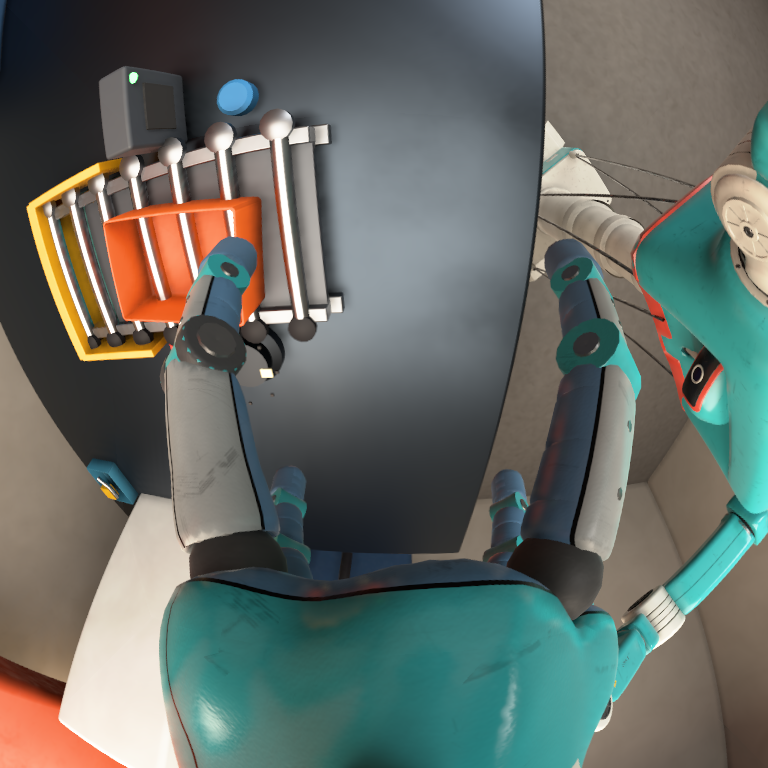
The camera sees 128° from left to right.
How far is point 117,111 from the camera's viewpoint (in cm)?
22.9

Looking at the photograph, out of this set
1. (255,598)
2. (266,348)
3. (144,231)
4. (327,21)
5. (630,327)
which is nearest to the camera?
(255,598)

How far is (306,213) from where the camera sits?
418 millimetres

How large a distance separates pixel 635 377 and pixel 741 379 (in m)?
0.299

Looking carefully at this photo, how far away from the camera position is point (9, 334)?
58.2 cm

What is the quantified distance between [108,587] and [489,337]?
125.5cm

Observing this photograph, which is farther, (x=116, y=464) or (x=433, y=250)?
(x=116, y=464)

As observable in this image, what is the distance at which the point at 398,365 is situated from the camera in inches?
24.20

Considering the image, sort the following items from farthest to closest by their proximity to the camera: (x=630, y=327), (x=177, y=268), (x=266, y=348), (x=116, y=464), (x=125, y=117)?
(x=630, y=327), (x=116, y=464), (x=266, y=348), (x=177, y=268), (x=125, y=117)

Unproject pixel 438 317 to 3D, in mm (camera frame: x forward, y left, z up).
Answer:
(553, -89, 109)

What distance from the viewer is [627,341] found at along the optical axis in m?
1.482

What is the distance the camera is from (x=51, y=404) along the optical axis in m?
0.746

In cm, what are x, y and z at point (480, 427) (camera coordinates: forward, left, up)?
(70.2, -20.3, -9.1)

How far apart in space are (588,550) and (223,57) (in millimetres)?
608

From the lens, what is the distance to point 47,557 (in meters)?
0.834

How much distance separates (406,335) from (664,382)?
1.982 m

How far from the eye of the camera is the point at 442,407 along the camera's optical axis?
2.203ft

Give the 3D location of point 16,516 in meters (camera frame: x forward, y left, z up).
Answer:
(0.724, 1.455, -0.525)

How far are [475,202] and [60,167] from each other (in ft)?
2.526

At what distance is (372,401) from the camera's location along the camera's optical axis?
669 millimetres

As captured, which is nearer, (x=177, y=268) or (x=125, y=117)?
(x=125, y=117)

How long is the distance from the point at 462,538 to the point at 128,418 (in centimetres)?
105.5

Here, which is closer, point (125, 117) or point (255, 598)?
point (255, 598)
